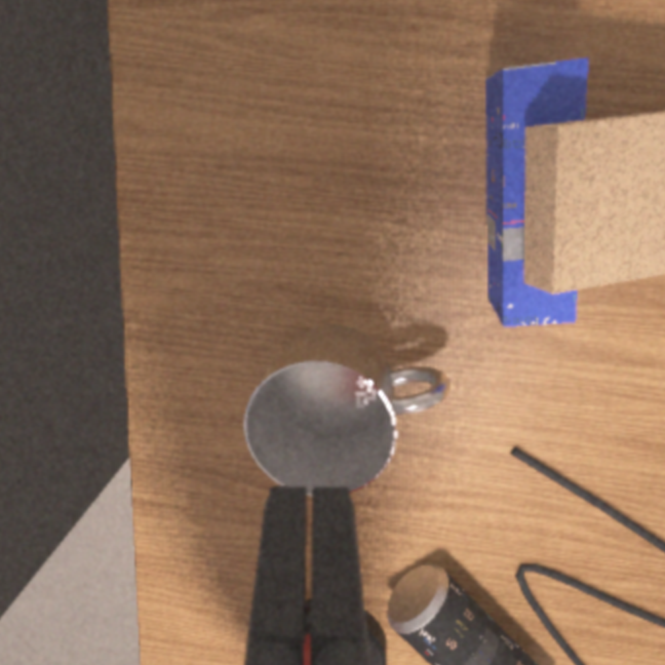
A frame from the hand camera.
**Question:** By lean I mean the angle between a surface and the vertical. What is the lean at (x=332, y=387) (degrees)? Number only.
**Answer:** 90

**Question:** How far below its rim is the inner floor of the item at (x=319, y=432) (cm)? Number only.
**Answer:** 6

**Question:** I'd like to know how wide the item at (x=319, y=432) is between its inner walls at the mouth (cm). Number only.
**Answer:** 8

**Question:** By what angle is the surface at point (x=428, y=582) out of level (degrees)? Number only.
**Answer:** 90

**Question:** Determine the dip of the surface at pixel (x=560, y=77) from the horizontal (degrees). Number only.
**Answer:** 0

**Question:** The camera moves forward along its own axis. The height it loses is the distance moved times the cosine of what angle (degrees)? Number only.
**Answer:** 20

